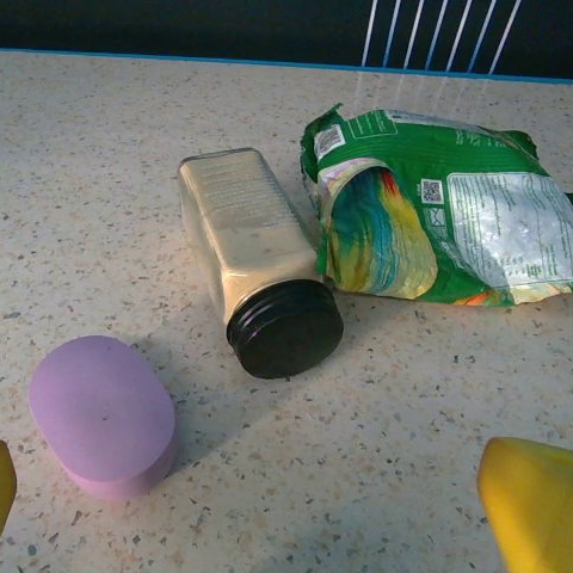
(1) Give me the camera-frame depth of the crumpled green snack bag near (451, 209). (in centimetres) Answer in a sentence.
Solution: Looking through the camera, the crumpled green snack bag near (451, 209) is about 22.0 centimetres away.
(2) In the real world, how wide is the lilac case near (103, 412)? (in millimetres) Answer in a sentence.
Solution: To grasp the lilac case near (103, 412), the gripper must open about 39 millimetres.
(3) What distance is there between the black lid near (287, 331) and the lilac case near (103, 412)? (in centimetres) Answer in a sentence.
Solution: A string stretched from the black lid near (287, 331) to the lilac case near (103, 412) would measure 6.8 centimetres.
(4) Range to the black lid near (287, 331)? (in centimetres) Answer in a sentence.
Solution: The black lid near (287, 331) lies at roughly 16.7 centimetres from the camera.
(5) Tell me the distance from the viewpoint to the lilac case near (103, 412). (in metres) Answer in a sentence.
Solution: The z-distance from the camera to the lilac case near (103, 412) is 0.153 metres.
